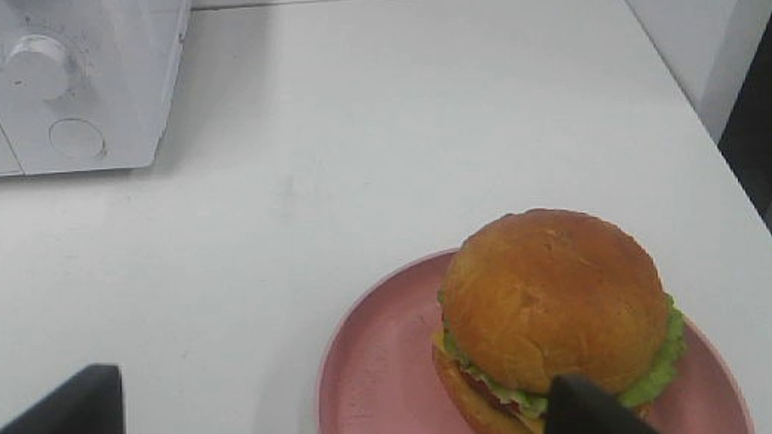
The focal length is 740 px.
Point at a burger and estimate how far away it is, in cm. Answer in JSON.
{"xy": [547, 295], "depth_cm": 32.3}
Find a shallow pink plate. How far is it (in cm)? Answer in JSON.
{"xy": [386, 418], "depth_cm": 39.0}
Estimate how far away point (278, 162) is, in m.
0.537
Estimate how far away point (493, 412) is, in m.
0.356
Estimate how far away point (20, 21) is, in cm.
43.5
